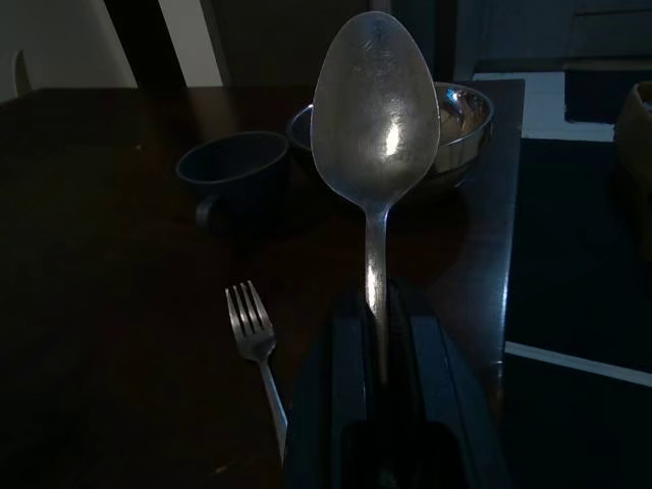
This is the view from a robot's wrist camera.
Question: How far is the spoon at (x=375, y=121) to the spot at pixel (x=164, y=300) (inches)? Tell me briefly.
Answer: Best guess: 8.8 inches.

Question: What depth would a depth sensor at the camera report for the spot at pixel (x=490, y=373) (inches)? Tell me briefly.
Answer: About 8.2 inches.

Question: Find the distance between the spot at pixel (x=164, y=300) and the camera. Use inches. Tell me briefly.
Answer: Looks like 11.6 inches.

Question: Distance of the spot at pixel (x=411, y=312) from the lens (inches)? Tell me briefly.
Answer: Looks like 3.4 inches.

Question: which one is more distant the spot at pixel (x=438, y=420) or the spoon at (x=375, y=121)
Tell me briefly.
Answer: It would be the spoon at (x=375, y=121).

